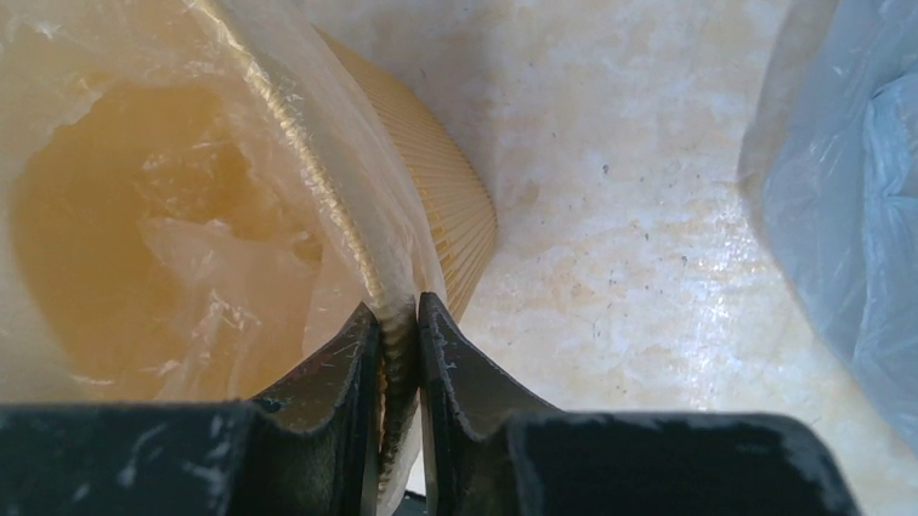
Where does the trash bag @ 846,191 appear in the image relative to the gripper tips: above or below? above
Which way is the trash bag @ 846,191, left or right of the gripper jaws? right
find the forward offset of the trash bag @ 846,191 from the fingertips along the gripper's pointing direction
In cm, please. 12.8
